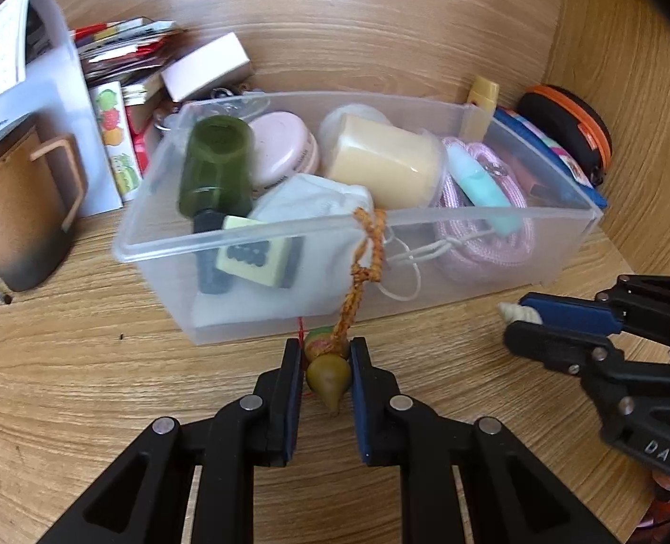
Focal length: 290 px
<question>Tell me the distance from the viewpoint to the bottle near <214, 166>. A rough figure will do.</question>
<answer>5 in</answer>
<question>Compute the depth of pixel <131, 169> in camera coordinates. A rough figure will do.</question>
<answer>7 in</answer>
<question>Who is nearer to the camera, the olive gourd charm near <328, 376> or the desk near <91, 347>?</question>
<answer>the olive gourd charm</answer>
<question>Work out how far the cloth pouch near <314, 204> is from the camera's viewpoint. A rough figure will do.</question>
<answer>5 in</answer>
